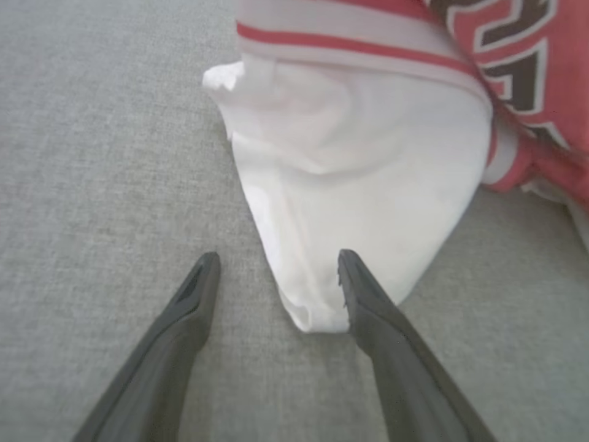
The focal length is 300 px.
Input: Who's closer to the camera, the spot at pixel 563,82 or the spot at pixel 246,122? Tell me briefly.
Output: It looks like the spot at pixel 563,82 is nearer.
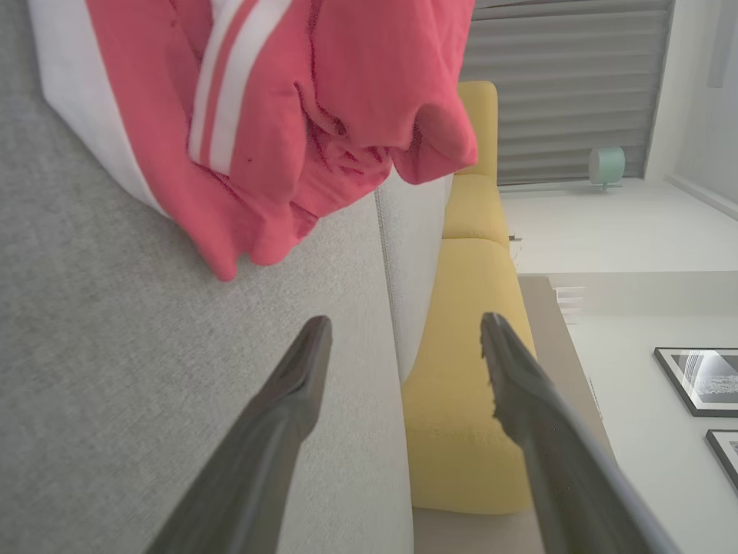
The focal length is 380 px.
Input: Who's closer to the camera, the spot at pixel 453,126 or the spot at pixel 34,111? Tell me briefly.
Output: It looks like the spot at pixel 34,111 is nearer.
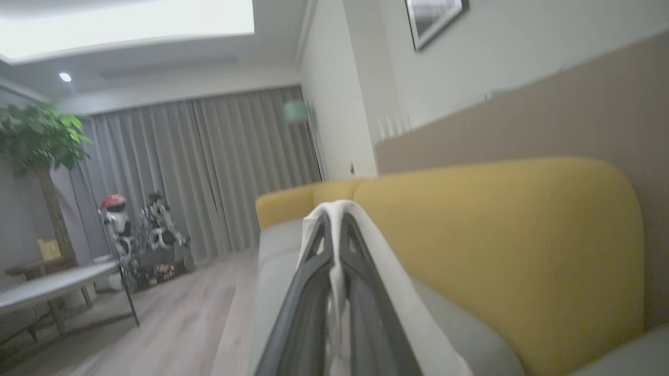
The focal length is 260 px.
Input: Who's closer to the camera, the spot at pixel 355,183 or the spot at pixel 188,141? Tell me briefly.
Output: It looks like the spot at pixel 355,183 is nearer.
